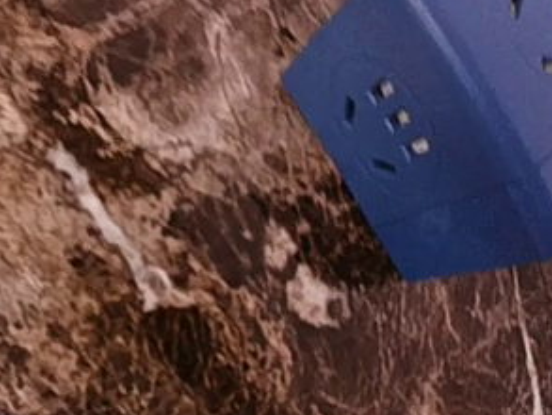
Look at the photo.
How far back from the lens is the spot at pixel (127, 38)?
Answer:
148mm
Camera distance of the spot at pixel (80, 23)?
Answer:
145mm
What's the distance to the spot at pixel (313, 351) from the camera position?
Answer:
149mm
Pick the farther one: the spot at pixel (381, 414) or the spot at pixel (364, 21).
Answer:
the spot at pixel (381, 414)
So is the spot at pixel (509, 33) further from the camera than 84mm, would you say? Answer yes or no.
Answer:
yes
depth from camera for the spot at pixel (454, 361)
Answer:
161mm
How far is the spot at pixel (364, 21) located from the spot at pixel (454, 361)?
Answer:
90mm
